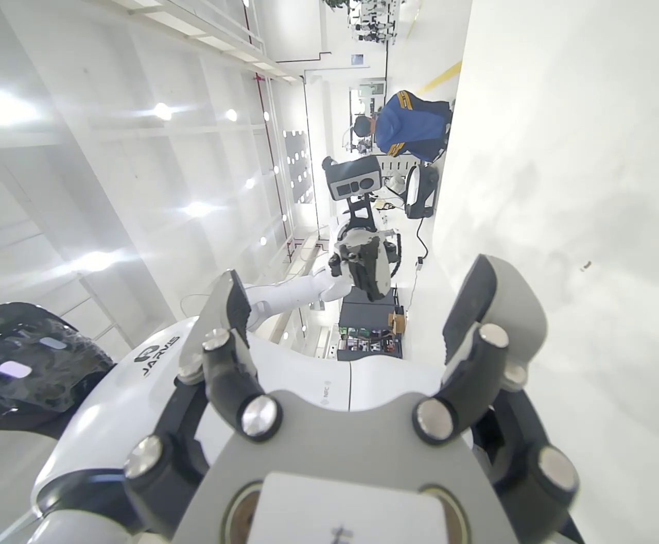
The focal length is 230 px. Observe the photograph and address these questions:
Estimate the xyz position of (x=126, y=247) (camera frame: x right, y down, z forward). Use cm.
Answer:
(-353.3, -11.2, 364.4)

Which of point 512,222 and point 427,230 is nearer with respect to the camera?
point 512,222

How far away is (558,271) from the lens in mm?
230

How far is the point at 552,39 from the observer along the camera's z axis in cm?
24.7

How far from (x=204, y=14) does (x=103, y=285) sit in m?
5.218

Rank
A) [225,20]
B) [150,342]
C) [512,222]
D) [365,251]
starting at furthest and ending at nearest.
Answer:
[225,20], [150,342], [512,222], [365,251]

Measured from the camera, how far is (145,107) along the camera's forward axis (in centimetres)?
385.3

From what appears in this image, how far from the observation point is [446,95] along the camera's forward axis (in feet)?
8.469

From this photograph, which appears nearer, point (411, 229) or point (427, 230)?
point (427, 230)

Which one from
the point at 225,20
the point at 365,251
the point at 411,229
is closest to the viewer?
the point at 365,251

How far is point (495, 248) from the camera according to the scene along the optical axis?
1.123ft

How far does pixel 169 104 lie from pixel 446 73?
470.2cm

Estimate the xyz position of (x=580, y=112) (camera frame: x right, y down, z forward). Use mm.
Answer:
(214, -132, 212)

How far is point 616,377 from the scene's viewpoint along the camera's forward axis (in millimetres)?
174

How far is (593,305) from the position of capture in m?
0.194

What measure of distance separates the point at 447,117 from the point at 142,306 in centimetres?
515.6

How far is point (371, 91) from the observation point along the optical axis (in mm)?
5894

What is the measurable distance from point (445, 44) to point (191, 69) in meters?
4.843

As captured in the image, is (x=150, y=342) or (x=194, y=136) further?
(x=194, y=136)

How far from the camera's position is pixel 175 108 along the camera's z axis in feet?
14.068

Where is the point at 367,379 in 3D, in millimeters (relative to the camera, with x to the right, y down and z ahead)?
(33, 230, 422)

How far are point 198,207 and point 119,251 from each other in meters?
1.452

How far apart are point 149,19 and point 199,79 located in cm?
99.6
